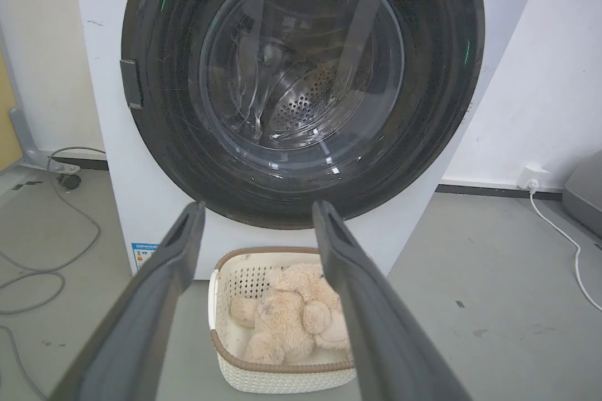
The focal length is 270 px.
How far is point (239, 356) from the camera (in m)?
0.521
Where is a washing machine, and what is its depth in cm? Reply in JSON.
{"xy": [282, 103], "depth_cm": 49.0}
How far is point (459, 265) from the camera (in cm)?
83.4
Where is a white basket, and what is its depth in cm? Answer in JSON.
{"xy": [322, 372], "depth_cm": 41.1}
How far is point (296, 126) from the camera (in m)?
0.510
